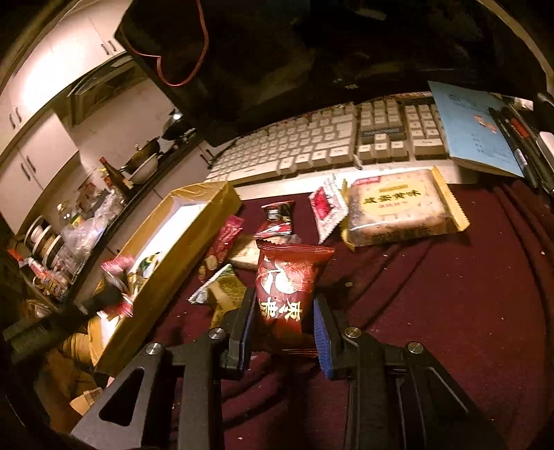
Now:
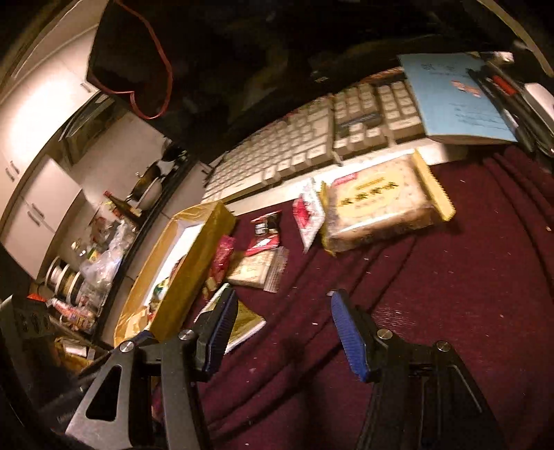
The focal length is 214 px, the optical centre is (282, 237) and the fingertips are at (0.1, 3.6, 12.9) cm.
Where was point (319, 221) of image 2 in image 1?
[341, 214]
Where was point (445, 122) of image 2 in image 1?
[465, 148]
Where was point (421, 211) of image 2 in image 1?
[440, 219]
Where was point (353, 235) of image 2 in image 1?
[376, 230]
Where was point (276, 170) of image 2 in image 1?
[294, 162]
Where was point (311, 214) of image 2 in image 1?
[333, 206]
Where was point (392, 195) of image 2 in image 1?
[415, 201]
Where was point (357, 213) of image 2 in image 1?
[380, 212]
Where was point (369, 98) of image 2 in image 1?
[395, 113]
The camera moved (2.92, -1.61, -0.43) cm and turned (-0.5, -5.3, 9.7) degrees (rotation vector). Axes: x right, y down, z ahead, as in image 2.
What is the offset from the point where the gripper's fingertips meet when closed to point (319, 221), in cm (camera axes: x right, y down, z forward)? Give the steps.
Match in image 1: (341, 214)
Lens distortion: small
With the camera's turn undone = (341, 214) rotated by (0.5, 5.3, -9.7) degrees = (358, 200)
Parallax in x = 358 - 319 = 39 px
Pixels from centre = 358 - 282 = 76 px
Depth = (focal length * move right - pixels from centre * move ahead) / parallax = (214 * 2.92 - 76 * (-0.43)) / 39 = (624.88 - (-32.68)) / 39 = 657.56 / 39 = 16.9 cm
Right of the camera = (x - centre x) * depth / focal length = (319 - 282) * 16.9 / 214 = 2.9 cm
Down from the camera = (y - centre y) * depth / focal length = (221 - 237) * 16.9 / 214 = -1.3 cm
From the fingertips = (right, down, depth) - fingertips = (2.9, -1.3, 16.9) - (0.1, 3.6, 12.9) = (2.8, -4.9, 4.0) cm
Between the fingers? no
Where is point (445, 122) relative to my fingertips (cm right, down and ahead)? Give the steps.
Match in image 1: (465, 148)
Lens distortion: too large to triangulate
Depth by eye ≈ 11.2 cm
Right of the camera ≈ 12.7 cm
Down from the camera ≈ -9.1 cm
From the fingertips = (right, down, depth) - fingertips = (12.7, -9.1, 11.2) - (0.1, 3.6, 12.9) = (12.6, -12.7, -1.7) cm
Between the fingers? no
